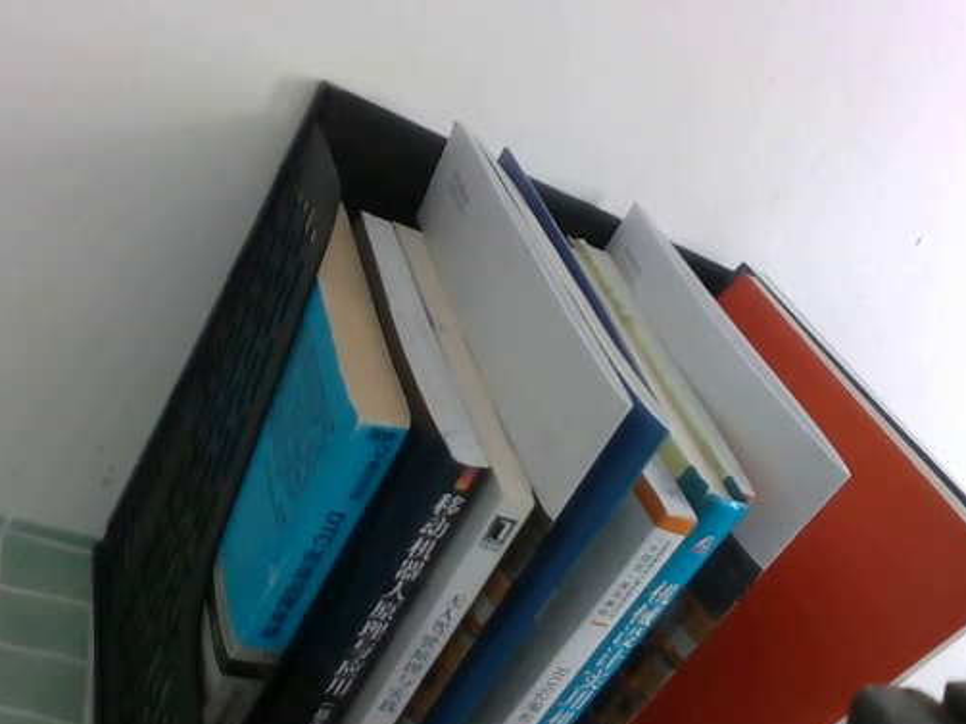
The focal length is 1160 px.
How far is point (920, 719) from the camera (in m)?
0.103
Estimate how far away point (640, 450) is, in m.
0.366
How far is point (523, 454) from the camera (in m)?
0.409
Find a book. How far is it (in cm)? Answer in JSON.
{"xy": [337, 423], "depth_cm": 40.8}
